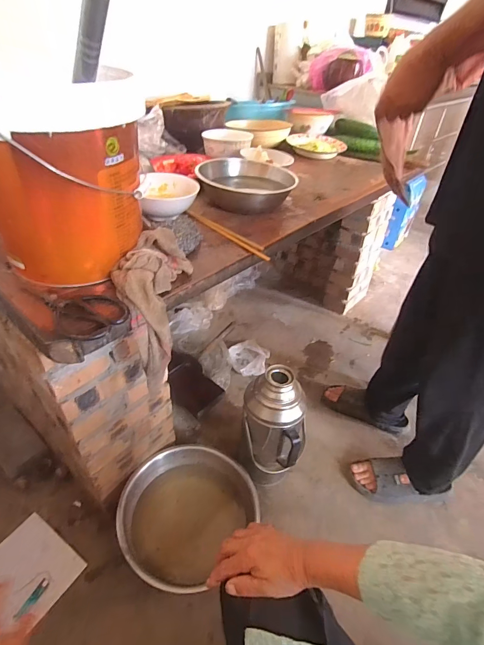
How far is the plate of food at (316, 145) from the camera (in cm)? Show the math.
Opposite edges: (286, 143), (347, 148)
True span ~ 22.9 cm
Span in the image = sqrt((347 - 286)**2 + (148 - 143)**2) = 61 px
Focal length ~ 350 px
Distance = focal length * true span / span in the image = 350 * 22.9 / 61 = 131.4 cm
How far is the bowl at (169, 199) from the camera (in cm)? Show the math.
Opposite edges: (142, 196), (197, 196)
True span ~ 12.1 cm
Span in the image = 197 - 142 = 55 px
Distance = focal length * true span / span in the image = 350 * 12.1 / 55 = 77.0 cm
